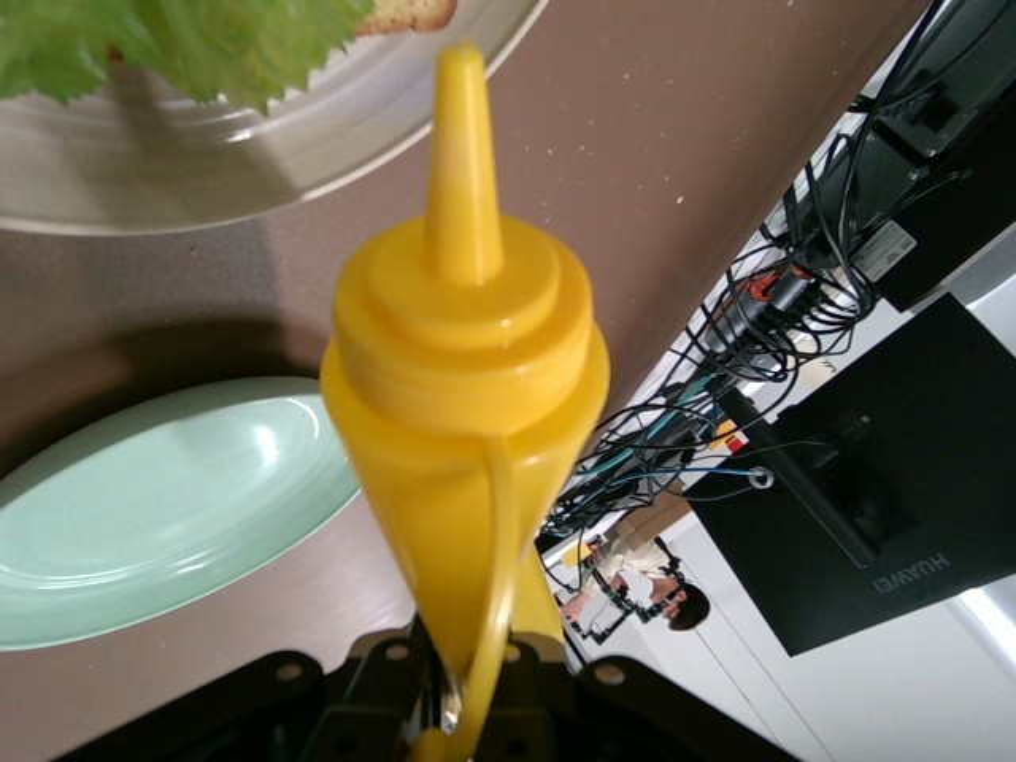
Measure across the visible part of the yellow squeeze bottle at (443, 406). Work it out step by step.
True span ≈ 5.3 cm
Opposite edges: (340, 433), (606, 365)
Span in pixels = √((606 − 340)² + (433 − 365)²) = 275 px
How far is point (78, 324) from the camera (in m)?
0.195
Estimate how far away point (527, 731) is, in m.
0.089
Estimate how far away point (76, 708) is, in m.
0.473
